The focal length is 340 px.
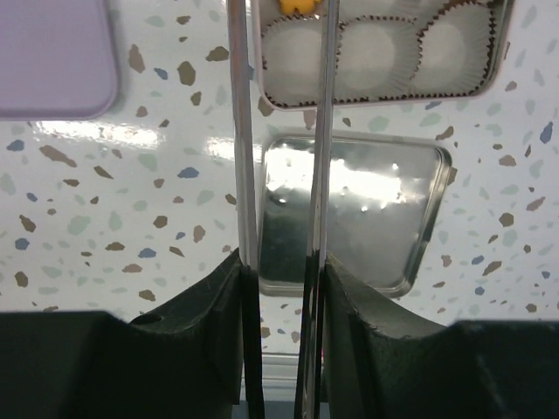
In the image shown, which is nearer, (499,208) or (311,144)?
(311,144)

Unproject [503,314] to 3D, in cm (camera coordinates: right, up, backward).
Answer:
(29.4, -13.5, -46.0)

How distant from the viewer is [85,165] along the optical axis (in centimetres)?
31.2

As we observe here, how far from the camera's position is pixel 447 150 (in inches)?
13.04

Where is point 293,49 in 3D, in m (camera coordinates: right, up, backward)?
(0.006, 0.135, -0.278)

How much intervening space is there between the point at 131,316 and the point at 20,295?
116mm

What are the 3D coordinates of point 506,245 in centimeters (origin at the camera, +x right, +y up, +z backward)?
(26.2, -3.7, -40.6)

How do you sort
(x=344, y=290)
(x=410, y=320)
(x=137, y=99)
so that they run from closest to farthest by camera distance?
1. (x=410, y=320)
2. (x=344, y=290)
3. (x=137, y=99)

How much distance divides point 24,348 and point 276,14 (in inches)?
11.21

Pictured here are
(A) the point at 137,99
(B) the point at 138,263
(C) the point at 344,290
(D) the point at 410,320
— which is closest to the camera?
(D) the point at 410,320

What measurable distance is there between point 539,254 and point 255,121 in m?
0.38

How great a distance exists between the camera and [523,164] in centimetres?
35.7

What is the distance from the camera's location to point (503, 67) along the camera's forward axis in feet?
1.01

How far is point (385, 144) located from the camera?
331 millimetres

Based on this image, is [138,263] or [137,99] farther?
[138,263]

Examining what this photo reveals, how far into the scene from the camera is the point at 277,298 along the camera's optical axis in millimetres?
407

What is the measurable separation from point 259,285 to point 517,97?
1.060 ft

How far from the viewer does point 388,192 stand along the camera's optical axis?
0.36 meters

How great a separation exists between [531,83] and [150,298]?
44.8 cm

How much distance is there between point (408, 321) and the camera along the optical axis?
7.3 centimetres

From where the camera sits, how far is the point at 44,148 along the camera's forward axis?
30.1cm

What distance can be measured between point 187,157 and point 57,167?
0.12 m

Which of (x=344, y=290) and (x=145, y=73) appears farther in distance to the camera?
(x=145, y=73)
